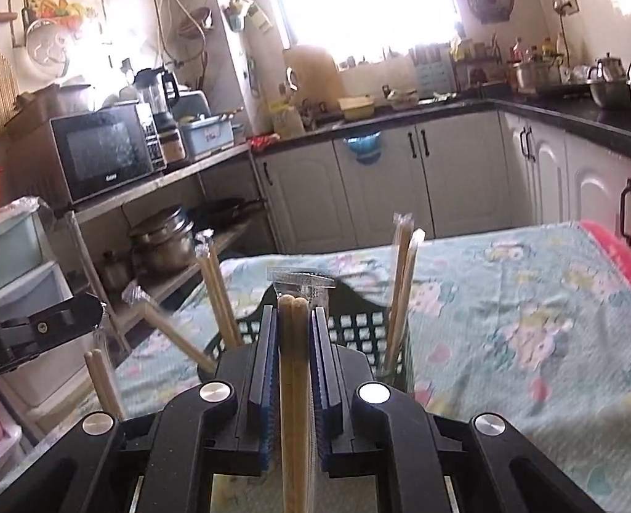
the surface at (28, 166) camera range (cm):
88.5
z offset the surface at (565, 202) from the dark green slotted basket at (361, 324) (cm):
56.3
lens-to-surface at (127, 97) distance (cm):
136.3
